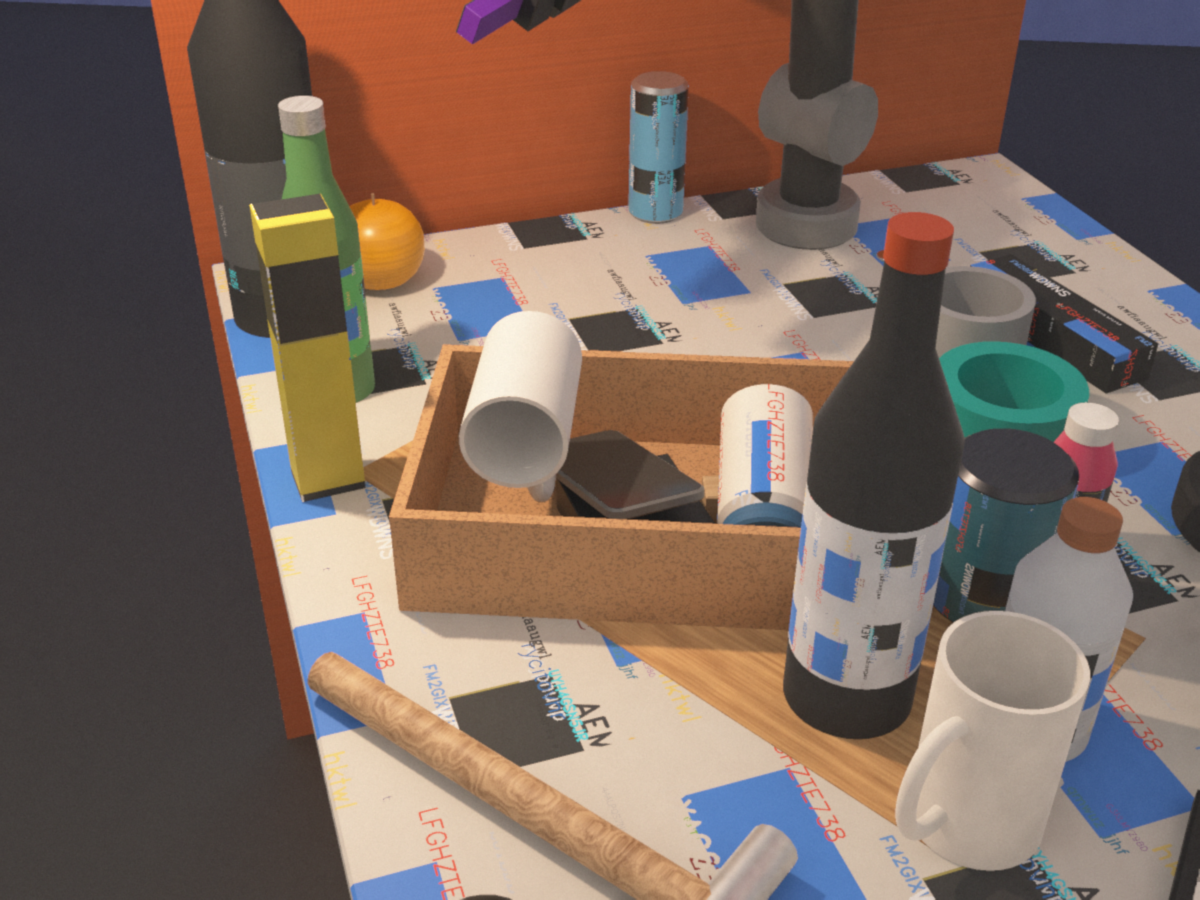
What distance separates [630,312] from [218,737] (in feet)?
2.64

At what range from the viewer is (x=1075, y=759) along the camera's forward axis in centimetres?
75.9

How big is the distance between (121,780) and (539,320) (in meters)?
0.97

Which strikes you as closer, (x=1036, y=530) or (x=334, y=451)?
(x=1036, y=530)

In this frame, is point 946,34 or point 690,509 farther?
point 946,34

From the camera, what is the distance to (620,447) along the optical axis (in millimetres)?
937

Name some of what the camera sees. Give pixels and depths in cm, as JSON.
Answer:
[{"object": "mug", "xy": [991, 742], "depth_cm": 64.5}]

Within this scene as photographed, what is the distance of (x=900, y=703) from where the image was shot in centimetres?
76.3

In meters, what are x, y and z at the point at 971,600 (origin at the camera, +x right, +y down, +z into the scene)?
(0.226, 0.091, 0.824)

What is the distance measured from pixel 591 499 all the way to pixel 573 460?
68 millimetres

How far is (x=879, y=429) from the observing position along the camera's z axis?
2.158 feet

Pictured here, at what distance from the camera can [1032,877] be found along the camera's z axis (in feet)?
2.28

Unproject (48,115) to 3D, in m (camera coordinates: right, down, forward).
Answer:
(-1.298, -0.787, 3.192)

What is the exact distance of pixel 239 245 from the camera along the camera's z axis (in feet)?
3.54

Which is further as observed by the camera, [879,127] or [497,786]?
[879,127]

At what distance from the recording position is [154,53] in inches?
139.43

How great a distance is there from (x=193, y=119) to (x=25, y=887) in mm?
840

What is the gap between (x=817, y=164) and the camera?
1230mm
